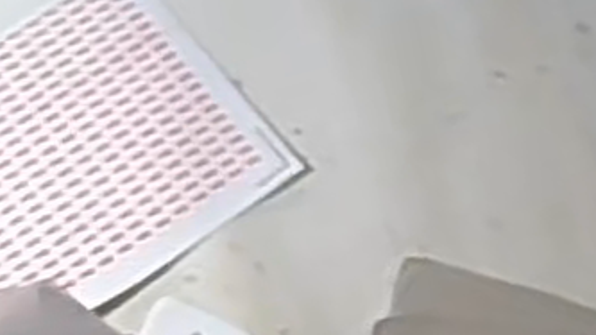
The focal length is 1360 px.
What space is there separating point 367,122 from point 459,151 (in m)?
0.047

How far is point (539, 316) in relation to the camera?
0.661 meters

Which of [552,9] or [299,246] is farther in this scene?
[552,9]

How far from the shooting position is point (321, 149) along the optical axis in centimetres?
68.0

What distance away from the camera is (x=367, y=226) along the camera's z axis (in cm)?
66.7

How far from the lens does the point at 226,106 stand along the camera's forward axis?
0.683 metres

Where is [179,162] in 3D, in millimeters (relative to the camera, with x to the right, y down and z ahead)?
(-58, -3, 668)

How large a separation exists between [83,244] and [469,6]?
243 millimetres

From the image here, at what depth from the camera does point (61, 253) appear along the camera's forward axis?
64.5cm

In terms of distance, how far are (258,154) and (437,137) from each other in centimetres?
9.1

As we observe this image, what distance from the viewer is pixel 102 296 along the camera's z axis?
0.636m

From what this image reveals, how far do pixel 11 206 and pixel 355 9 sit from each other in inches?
8.15

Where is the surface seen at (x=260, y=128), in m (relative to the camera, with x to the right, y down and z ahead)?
(-0.019, -0.020, 0.681)

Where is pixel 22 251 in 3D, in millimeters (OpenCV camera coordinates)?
(-131, 40, 644)

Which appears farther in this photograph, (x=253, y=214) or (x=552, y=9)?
(x=552, y=9)

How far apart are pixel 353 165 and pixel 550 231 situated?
101mm

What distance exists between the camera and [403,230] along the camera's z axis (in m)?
0.670

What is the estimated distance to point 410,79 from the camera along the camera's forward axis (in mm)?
704

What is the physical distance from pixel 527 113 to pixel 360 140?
8.8 cm

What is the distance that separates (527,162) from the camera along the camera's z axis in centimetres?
69.4
